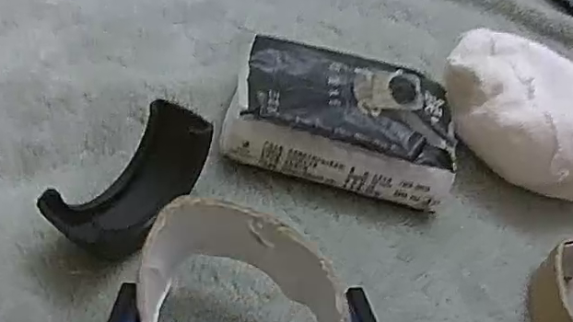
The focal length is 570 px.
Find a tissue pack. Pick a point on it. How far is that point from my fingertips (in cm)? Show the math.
Where the fingertips would meet: at (239, 305), depth ~ 13.1 cm
Tissue pack: at (342, 123), depth ~ 16.8 cm
Forward = object depth - fingertip depth = 16.8 - 13.1 = 3.7 cm
Right of the fingertips ~ 3.1 cm
Down from the fingertips ~ -4.5 cm
Straight-line distance = sqrt(forward**2 + right**2 + down**2) = sqrt(3.7**2 + 3.1**2 + (-4.5)**2) = 6.6 cm
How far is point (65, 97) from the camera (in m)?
0.187
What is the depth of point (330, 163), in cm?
16.7
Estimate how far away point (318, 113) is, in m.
0.170
